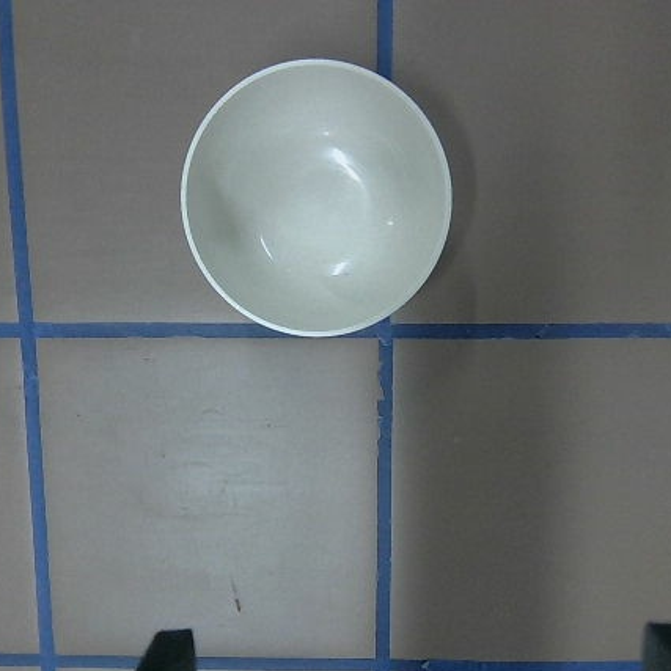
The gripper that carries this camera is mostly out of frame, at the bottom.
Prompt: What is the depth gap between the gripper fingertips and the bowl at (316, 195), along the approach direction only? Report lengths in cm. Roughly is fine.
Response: 33

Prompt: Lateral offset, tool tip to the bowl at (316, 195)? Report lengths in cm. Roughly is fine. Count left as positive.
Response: +4

